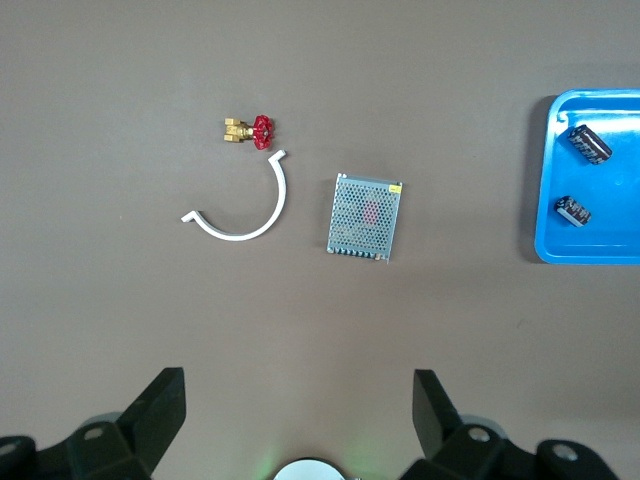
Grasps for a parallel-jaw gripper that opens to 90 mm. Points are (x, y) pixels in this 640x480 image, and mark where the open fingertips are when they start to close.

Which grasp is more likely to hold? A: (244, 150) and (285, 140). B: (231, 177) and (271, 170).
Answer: A

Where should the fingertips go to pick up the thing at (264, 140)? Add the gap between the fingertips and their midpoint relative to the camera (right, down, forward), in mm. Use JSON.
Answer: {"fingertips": [[250, 133], [277, 135]], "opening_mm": 43, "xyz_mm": [-92, -171, 603]}

